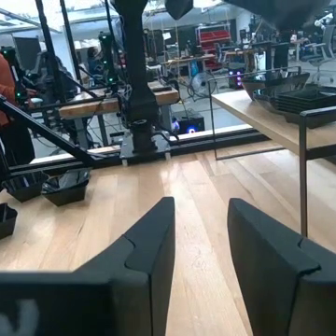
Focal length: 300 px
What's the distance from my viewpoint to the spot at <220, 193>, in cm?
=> 55.0 centimeters.
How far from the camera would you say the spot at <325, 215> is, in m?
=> 0.442 meters.
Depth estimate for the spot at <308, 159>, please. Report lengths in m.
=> 0.286 meters.
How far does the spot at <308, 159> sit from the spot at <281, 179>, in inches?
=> 11.7 inches.
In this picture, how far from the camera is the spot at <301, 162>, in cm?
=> 28.9 centimeters.
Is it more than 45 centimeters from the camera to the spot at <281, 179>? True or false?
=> True.
